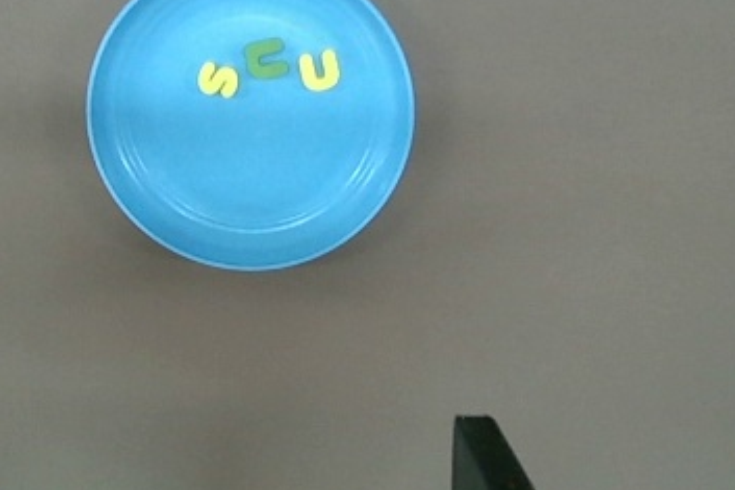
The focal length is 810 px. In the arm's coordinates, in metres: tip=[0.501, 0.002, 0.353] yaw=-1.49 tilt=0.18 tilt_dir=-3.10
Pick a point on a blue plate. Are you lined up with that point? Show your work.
Blue plate: pixel (250, 99)
Where the gripper would land: (255, 79)
Gap right in the image ≈ -0.003 m
Gap up in the image ≈ -0.013 m
Image right, in the arm's axes = (cos(yaw), sin(yaw)) = (cos(-1.49), sin(-1.49)) = (0.081, -0.997)
Image up, in the arm's axes = (-sin(yaw), cos(yaw)) = (0.997, 0.081)
Move = gap right · image right + gap up · image up = -0.003 · (0.081, -0.997) + (-0.013) · (0.997, 0.081) = (-0.013, 0.002) m
Goal = tip + move = (0.501, 0.002) + (-0.013, 0.002) = (0.488, 0.004) m
Distance to move = √((-0.013)² + 0.002²) = 0.013 m
Lined up (within 0.02 m)? 0.013 < 0.02, so yes
